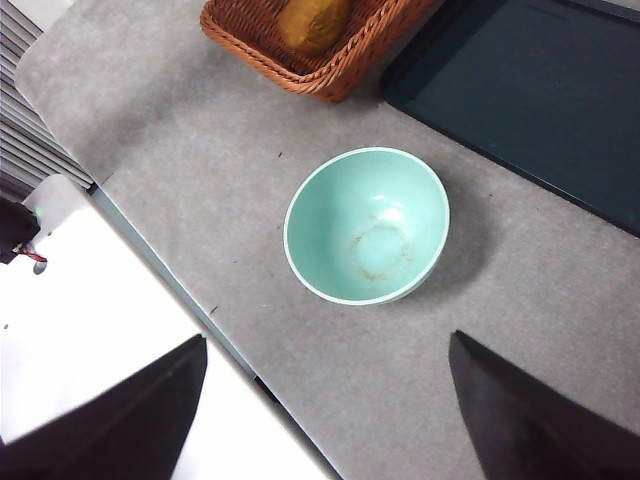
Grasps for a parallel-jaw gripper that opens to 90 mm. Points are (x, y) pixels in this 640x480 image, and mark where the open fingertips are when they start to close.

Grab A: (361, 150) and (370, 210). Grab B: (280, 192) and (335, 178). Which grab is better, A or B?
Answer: A

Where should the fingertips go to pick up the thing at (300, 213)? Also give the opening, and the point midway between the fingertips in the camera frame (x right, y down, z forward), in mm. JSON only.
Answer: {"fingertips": [[363, 348], [377, 266]], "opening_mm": 59, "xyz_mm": [30, 48, 318]}

